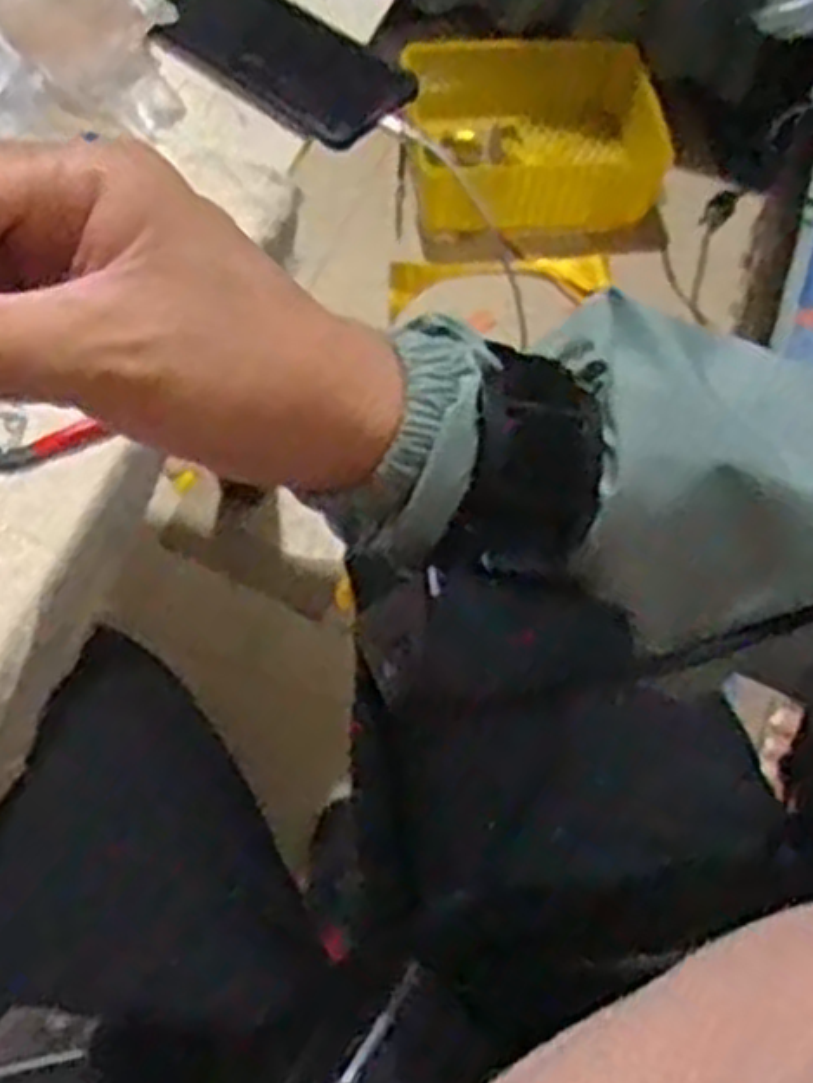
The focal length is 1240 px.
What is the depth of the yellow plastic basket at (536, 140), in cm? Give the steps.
Edge pixels: (410, 162), (672, 160)
Real size ≈ 28.3 cm
Apparent size = √((672 - 410)² + (162 - 160)²) = 262 px
Depth = focal length × real size / apparent size = 1240 × 28.3 / 262 = 133.9 cm
